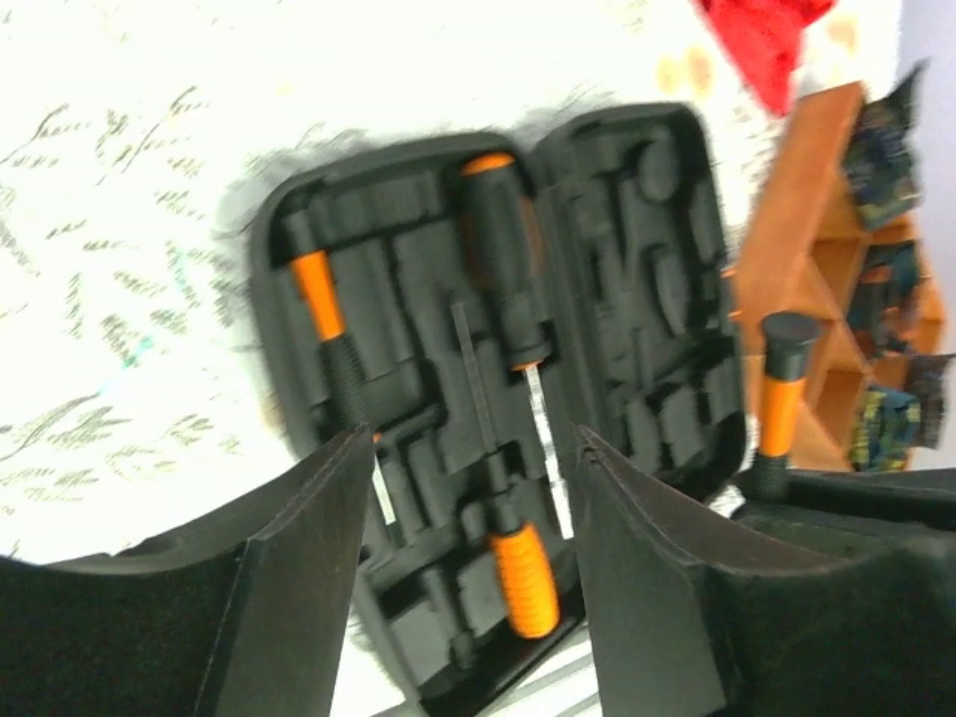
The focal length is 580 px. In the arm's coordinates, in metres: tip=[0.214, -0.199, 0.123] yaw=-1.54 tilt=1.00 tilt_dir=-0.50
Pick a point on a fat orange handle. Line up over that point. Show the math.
Fat orange handle: pixel (529, 589)
Where the gripper would land: (322, 402)
Offset right in the picture ≈ 0.104 m
Offset up in the picture ≈ -0.101 m
Picture right, in the arm's axes = (cos(yaw), sin(yaw)) = (cos(-1.54), sin(-1.54)) = (0.031, -1.000)
Picture up, in the arm's axes = (-sin(yaw), cos(yaw)) = (1.000, 0.031)
Move = offset right * picture right + offset up * picture up = 0.104 * (0.031, -1.000) + (-0.101) * (1.000, 0.031) = (-0.098, -0.107) m
Goal = tip + move = (0.214, -0.199) + (-0.098, -0.107) = (0.116, -0.306) m
Distance to move = sqrt((-0.098)^2 + (-0.107)^2) = 0.145 m
Lined up already (within 0.02 m)? 0.145 >= 0.02, so no
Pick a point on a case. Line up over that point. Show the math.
Case: pixel (629, 305)
Where the gripper would land: (322, 402)
Offset right in the picture ≈ 0.202 m
Offset up in the picture ≈ 0.042 m
Picture right, in the arm's axes = (cos(yaw), sin(yaw)) = (cos(-1.54), sin(-1.54)) = (0.031, -1.000)
Picture up, in the arm's axes = (-sin(yaw), cos(yaw)) = (1.000, 0.031)
Move = offset right * picture right + offset up * picture up = 0.202 * (0.031, -1.000) + 0.042 * (1.000, 0.031) = (0.048, -0.201) m
Goal = tip + move = (0.214, -0.199) + (0.048, -0.201) = (0.262, -0.400) m
Distance to move = sqrt(0.048^2 + (-0.201)^2) = 0.207 m
Lined up already (within 0.02 m)? 0.207 >= 0.02, so no
